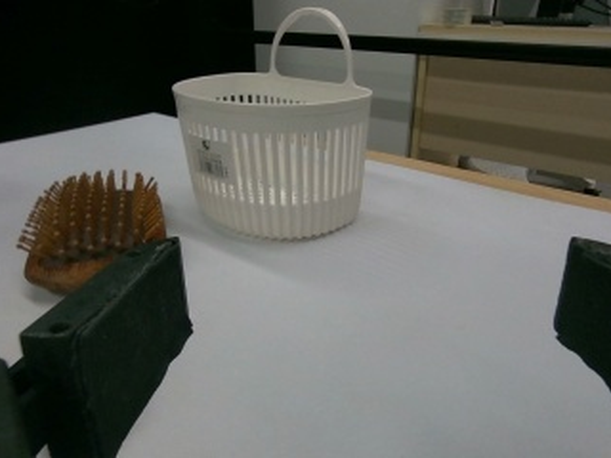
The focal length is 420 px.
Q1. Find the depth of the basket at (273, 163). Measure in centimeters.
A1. 28.1 centimeters.

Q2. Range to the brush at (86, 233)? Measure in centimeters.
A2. 26.3 centimeters.

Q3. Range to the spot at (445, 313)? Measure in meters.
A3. 0.234 meters.

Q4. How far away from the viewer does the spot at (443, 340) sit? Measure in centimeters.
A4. 21.4 centimeters.

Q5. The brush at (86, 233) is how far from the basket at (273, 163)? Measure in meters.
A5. 0.124 meters.

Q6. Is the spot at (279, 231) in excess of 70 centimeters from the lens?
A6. Nope.

